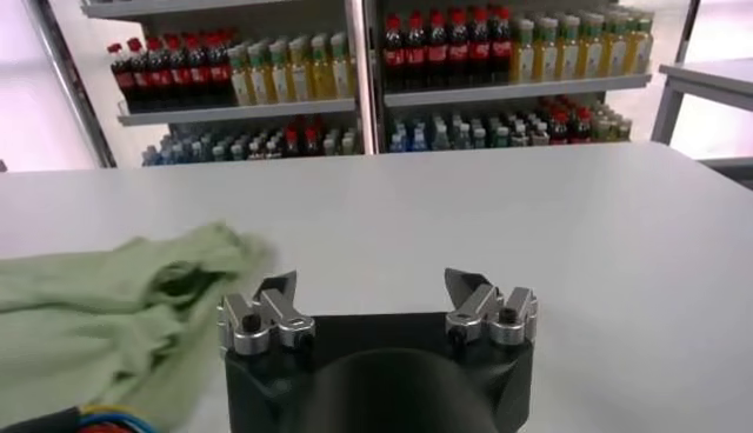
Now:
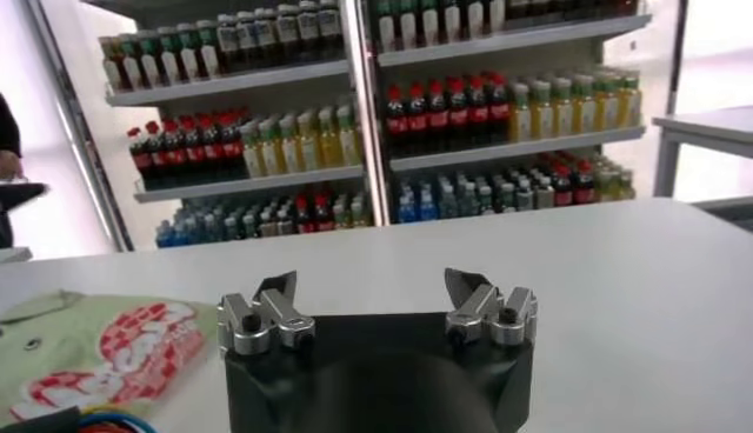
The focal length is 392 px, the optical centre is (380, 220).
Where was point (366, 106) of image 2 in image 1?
[362, 36]
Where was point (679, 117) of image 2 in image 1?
[687, 65]
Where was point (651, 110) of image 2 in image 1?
[660, 57]
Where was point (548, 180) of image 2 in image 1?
[545, 126]
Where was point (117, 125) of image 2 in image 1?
[96, 40]
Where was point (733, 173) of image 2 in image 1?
[734, 127]
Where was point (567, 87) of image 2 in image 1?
[575, 26]
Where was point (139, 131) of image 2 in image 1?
[120, 47]
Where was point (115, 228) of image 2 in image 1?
[101, 151]
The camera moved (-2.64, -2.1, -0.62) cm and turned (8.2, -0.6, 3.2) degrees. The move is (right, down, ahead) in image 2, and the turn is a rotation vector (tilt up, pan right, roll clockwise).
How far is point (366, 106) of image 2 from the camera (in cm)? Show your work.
In image 1: (362, 36)
Lens distortion: small
Without the rotation = (362, 36) rotated by (-8.2, 0.6, -3.2) degrees = (359, 102)
Shift in x = 359 − 366 = -7 px, too small to triangulate
Depth ≈ 123.9 cm
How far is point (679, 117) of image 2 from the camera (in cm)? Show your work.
In image 1: (687, 65)
Lens distortion: small
Without the rotation = (687, 65) rotated by (-8.2, 0.6, -3.2) degrees = (672, 110)
Shift in x = 672 − 679 = -7 px, too small to triangulate
Depth ≈ 115.1 cm
